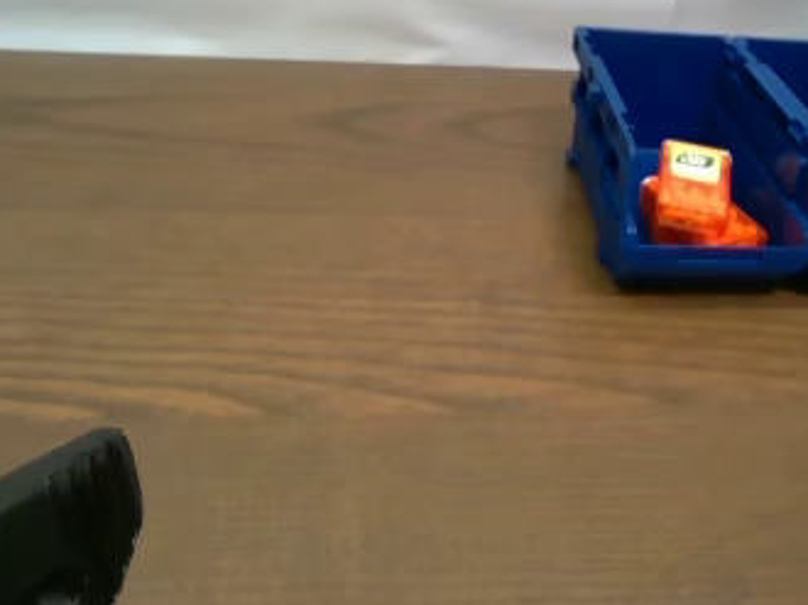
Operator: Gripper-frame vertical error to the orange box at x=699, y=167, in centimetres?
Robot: In the gripper's own frame, the vertical correction needed to align with the orange box at x=699, y=167 is 9.6 cm down.
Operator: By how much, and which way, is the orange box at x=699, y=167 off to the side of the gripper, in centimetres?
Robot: Compared with the fingertips, the orange box at x=699, y=167 sits off to the side by 8.0 cm to the right.
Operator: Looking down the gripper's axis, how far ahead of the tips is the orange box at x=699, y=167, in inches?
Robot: The remaining forward travel before the fingers are even with the orange box at x=699, y=167 is 12.0 in.
